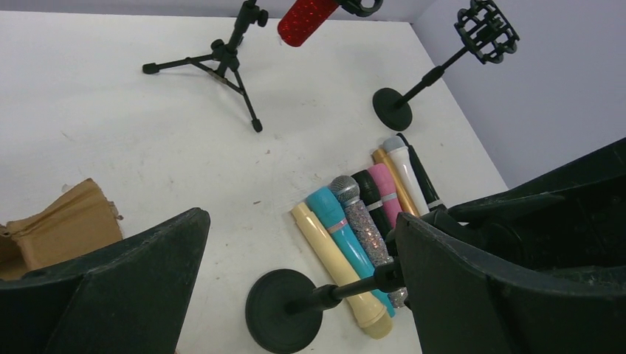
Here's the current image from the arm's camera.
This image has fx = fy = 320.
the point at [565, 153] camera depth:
0.79 m.
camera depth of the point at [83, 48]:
0.44 m.
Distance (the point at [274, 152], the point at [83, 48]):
0.31 m.
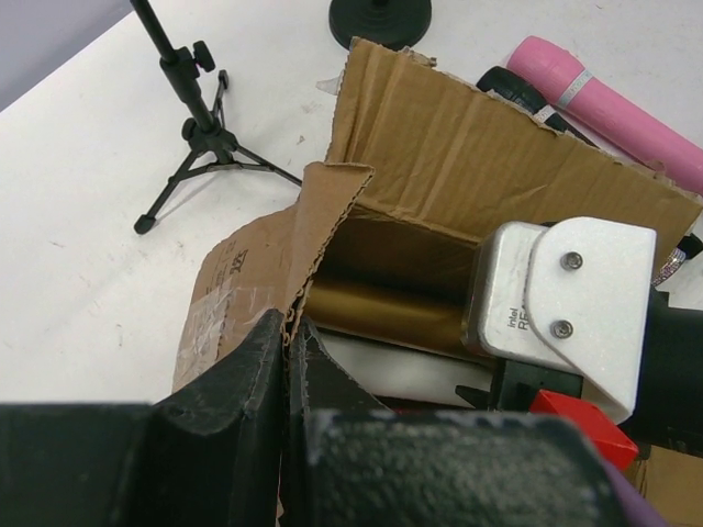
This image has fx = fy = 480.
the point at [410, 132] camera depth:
0.20 m.
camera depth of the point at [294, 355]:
0.11 m.
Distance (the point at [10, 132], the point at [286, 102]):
0.32 m.
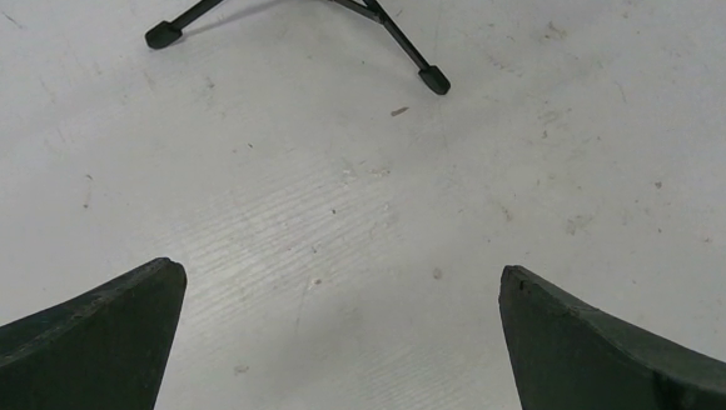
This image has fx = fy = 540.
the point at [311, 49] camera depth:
0.36 m.
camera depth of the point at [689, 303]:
0.36 m.
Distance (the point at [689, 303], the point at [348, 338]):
0.23 m.
